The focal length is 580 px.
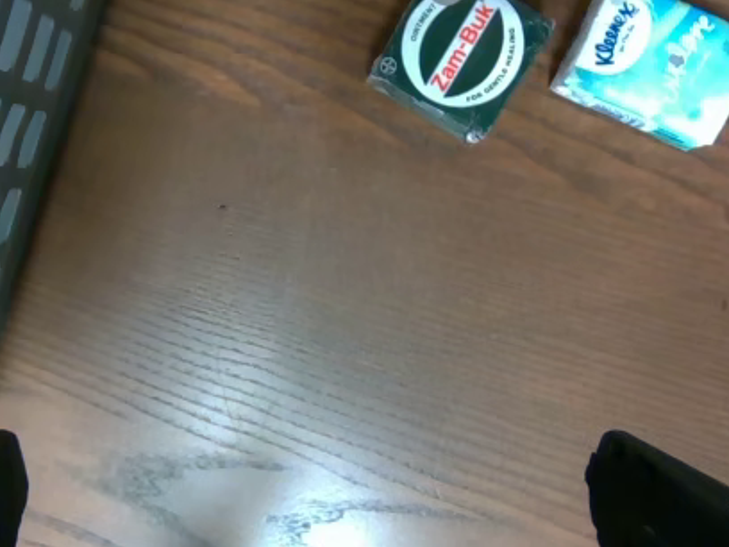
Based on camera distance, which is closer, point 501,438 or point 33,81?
point 33,81

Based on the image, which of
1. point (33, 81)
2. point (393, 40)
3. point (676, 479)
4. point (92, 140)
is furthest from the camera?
point (92, 140)

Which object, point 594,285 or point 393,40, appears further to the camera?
point 594,285

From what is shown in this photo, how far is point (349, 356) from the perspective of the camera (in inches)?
12.21

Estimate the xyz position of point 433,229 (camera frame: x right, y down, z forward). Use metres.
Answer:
(0.035, -0.023, 0.305)

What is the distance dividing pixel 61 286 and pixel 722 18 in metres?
0.363

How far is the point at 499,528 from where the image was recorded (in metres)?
0.325

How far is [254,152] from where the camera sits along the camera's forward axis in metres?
0.295

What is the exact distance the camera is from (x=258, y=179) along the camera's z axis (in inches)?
11.68

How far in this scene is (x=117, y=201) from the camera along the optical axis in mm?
294

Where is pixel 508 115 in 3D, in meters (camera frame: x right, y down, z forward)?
(0.071, -0.080, 0.300)

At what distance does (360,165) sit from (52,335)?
19.0 centimetres

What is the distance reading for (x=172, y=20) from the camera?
285 mm

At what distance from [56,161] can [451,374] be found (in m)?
0.238

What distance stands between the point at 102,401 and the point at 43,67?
17.7 cm

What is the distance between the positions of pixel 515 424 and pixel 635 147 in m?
0.155

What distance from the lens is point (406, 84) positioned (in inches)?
10.68

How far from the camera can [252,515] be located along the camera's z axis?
0.318 metres

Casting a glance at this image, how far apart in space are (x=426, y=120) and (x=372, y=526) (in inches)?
8.61

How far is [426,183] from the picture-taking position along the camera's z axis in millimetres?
302

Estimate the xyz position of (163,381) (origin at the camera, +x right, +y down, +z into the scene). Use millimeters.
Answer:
(-109, 59, 307)

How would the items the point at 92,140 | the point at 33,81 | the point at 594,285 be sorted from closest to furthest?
1. the point at 33,81
2. the point at 92,140
3. the point at 594,285

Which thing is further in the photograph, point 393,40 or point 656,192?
point 656,192
